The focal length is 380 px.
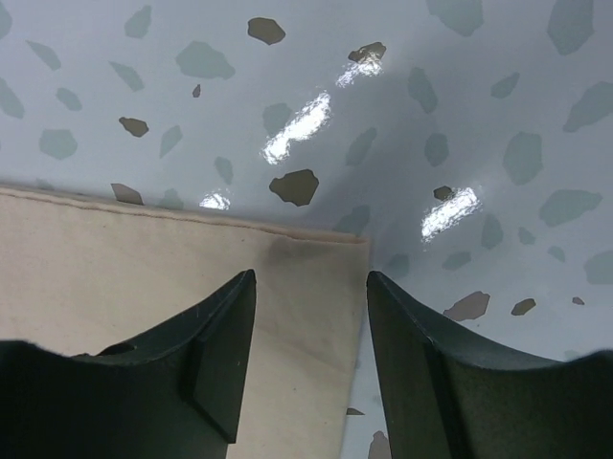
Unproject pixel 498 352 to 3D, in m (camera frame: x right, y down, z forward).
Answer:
(0.035, 0.022, 0.070)

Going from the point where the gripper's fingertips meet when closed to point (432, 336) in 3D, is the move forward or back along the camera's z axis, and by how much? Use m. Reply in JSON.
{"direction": "back", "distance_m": 0.067}

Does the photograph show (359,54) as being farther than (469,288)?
No

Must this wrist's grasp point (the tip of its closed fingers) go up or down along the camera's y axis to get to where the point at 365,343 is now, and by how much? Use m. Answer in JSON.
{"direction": "down", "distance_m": 0.032}

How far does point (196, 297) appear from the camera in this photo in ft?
0.57

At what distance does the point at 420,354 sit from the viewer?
0.251 feet

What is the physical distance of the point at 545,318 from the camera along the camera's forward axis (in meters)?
0.16

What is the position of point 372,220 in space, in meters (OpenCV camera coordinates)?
(0.023, -0.006, 0.153)

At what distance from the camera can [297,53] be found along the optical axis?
0.450ft

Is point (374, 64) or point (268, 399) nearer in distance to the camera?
point (374, 64)

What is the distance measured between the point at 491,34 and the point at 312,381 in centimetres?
16.1

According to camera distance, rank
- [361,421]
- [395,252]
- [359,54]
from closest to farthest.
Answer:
[359,54] → [395,252] → [361,421]

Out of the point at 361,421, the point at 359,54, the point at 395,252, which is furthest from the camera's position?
the point at 361,421

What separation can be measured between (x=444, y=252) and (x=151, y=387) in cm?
12.6

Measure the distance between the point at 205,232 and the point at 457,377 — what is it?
12.9 cm

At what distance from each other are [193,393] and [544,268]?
14.1 cm

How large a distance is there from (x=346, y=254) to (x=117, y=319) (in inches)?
4.66

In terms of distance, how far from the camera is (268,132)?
0.15 meters

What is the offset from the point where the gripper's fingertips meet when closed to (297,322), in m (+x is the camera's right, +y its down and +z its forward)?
(-0.006, 0.022, 0.023)

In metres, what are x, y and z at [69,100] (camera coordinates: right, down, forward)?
(-0.101, -0.055, 0.153)

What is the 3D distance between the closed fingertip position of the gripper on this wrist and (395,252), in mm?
37

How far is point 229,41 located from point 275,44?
17 millimetres

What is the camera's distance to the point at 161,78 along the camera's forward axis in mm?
146

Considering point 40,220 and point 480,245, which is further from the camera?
point 40,220

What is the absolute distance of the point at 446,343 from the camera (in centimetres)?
7.8

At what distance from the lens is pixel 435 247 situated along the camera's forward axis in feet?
0.50

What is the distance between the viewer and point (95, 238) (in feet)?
0.56
